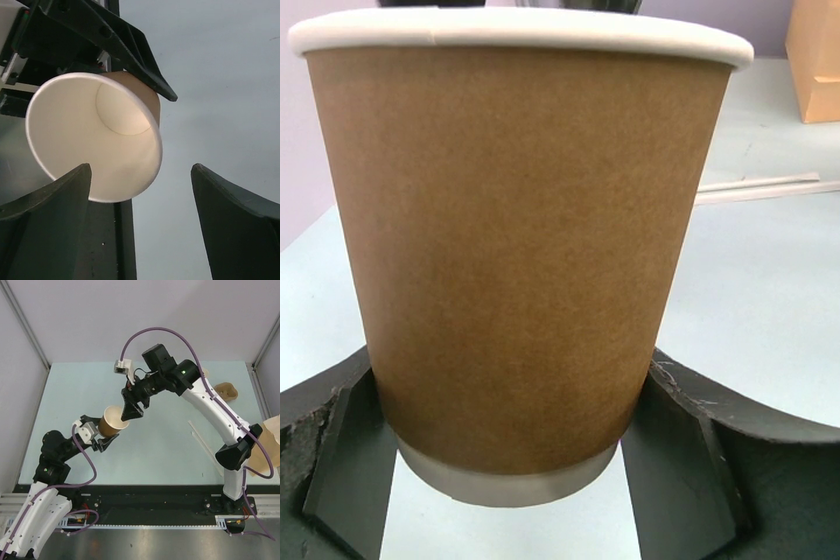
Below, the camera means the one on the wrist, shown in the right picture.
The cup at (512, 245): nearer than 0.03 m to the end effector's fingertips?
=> No.
